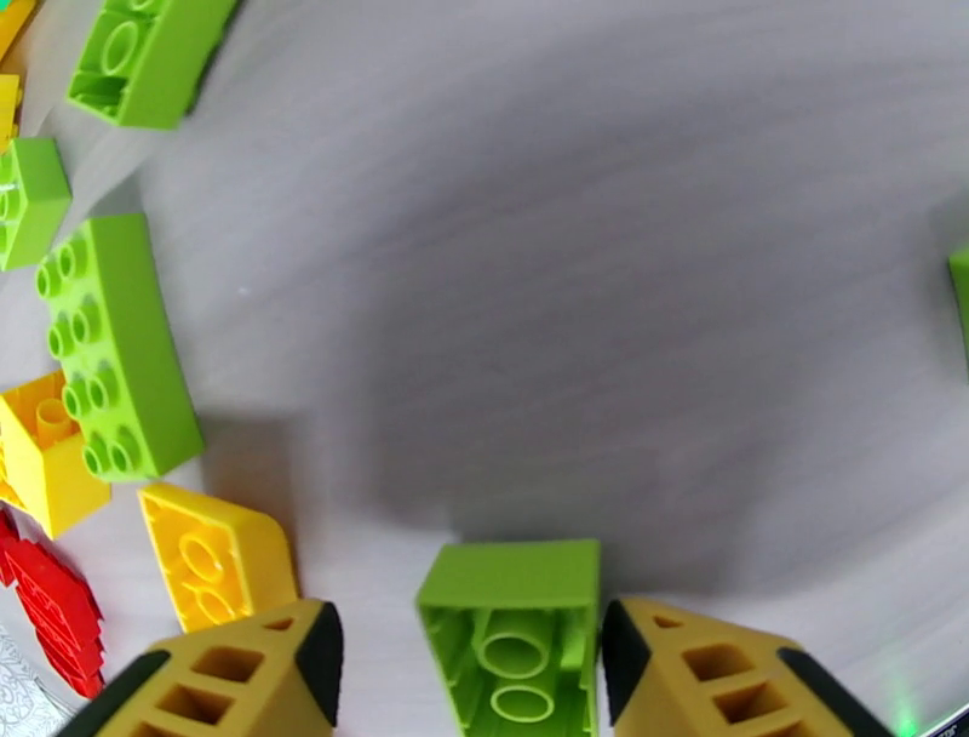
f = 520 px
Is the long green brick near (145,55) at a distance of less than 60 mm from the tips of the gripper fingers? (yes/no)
No.
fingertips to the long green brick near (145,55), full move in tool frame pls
Left by 70 mm, then up by 110 mm, then forward by 33 mm.
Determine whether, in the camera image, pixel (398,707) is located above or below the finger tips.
Below.
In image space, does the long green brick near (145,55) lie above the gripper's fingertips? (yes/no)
Yes.
